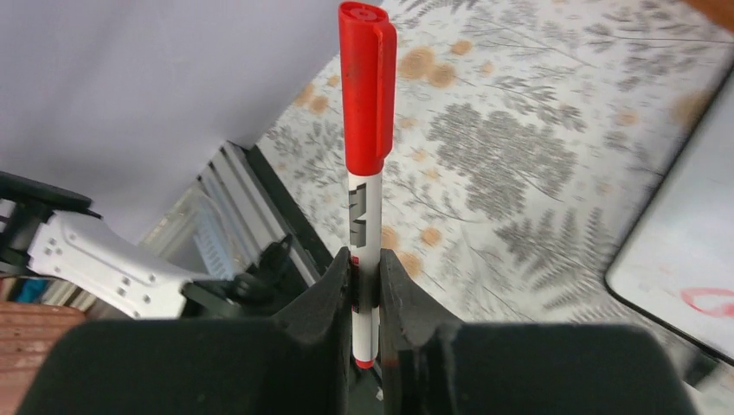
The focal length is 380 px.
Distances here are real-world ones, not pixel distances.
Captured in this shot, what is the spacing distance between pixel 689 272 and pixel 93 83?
58.2 cm

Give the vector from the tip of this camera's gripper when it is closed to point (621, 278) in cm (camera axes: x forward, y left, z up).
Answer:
(11.7, -18.1, -3.0)

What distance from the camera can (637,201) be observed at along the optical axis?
0.307 m

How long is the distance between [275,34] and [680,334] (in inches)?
21.05

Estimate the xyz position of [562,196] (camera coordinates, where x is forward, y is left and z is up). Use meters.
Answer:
(0.335, -0.172, 0.014)

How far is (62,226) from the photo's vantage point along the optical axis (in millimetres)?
362

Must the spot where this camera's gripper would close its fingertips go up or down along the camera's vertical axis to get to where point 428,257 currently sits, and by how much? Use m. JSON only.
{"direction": "down", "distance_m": 0.028}

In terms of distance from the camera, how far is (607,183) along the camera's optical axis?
0.321m

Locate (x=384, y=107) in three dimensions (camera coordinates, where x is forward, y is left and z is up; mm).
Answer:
(95, -4, 26)

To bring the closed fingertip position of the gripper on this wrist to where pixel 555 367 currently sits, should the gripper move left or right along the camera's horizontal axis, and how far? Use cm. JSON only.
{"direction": "right", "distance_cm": 1.7}

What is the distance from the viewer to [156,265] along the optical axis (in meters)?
0.345

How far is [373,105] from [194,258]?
0.530m

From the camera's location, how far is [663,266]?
23.7cm

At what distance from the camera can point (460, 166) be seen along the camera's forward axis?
1.274 ft

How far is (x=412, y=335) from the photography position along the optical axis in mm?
67

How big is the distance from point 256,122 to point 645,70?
1.618 feet

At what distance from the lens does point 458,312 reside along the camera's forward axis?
352 millimetres

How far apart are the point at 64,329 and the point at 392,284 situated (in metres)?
0.707

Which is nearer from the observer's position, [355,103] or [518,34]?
[355,103]

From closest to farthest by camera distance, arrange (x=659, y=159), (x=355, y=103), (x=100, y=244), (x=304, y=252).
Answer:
1. (x=355, y=103)
2. (x=659, y=159)
3. (x=100, y=244)
4. (x=304, y=252)

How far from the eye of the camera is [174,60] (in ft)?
1.503

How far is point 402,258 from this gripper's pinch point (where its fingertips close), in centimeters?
24.8

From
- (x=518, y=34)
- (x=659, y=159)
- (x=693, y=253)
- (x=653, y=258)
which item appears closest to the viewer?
(x=693, y=253)

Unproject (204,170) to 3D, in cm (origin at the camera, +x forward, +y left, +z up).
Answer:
(58.7, 26.1, 6.5)

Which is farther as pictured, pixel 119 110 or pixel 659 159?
pixel 119 110

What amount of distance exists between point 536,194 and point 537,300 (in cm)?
9.6

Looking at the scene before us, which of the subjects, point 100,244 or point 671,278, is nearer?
point 671,278
